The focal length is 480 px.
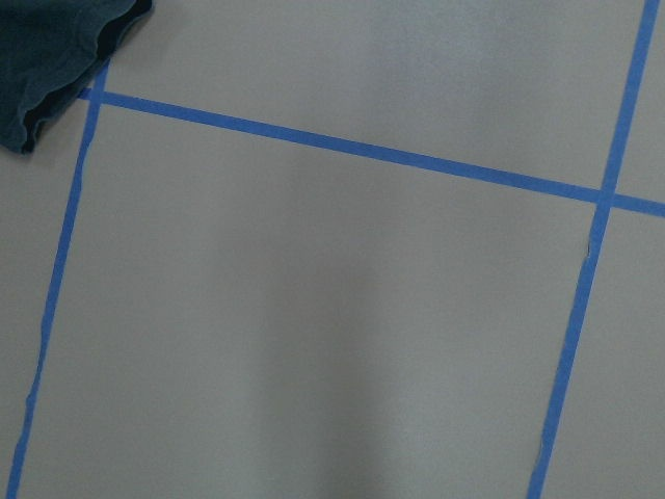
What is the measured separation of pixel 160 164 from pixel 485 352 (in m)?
0.29

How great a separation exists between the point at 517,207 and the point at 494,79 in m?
0.10

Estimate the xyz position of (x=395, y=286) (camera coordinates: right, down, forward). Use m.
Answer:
(0.047, 0.029, 0.365)

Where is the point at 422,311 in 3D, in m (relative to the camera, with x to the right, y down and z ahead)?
(0.067, 0.048, 0.363)

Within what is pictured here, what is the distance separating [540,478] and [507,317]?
0.398 ft

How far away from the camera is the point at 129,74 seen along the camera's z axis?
38.7cm

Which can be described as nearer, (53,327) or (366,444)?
(366,444)

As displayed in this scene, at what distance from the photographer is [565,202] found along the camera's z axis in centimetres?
35.2

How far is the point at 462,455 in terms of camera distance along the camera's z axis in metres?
0.36

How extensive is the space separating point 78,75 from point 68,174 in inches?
3.16

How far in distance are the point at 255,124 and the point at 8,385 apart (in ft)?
0.97

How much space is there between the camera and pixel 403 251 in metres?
0.36

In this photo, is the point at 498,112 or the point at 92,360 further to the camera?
the point at 92,360

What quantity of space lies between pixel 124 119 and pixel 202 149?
0.07 meters

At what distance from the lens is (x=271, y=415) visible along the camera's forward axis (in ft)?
1.23

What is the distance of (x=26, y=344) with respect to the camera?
395 millimetres

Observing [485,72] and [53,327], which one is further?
[53,327]

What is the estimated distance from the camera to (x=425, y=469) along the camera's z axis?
36.3 cm

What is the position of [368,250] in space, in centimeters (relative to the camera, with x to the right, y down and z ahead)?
(2.6, 0.2, 36.7)

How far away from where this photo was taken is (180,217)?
1.253 feet

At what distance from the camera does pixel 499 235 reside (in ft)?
1.17
